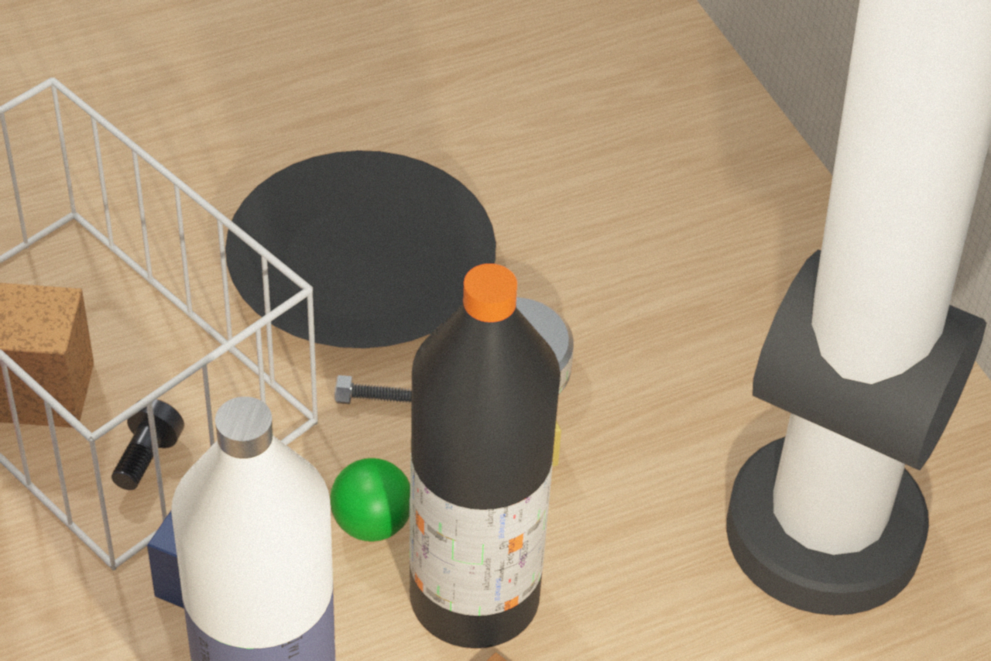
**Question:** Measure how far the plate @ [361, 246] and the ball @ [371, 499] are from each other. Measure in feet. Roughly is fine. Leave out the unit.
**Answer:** 1

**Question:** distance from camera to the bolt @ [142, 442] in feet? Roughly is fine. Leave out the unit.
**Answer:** 5

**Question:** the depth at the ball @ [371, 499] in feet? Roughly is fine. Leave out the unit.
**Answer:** 5

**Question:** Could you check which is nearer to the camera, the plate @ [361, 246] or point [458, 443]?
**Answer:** point [458, 443]

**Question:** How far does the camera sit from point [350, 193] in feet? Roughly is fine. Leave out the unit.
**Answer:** 6

